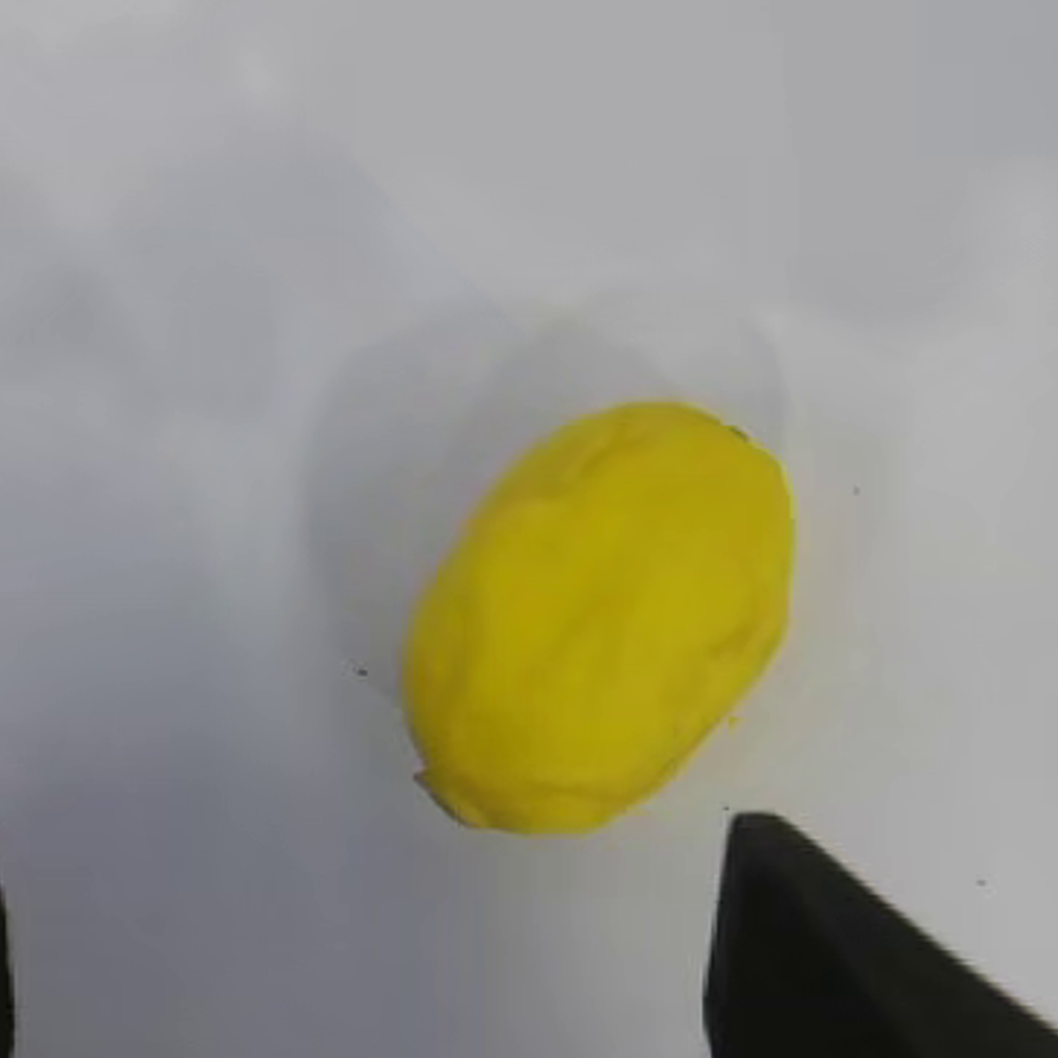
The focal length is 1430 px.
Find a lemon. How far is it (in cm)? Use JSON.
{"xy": [604, 616], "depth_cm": 19.6}
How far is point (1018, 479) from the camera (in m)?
0.224
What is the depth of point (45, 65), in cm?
29.4
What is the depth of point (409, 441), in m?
0.259
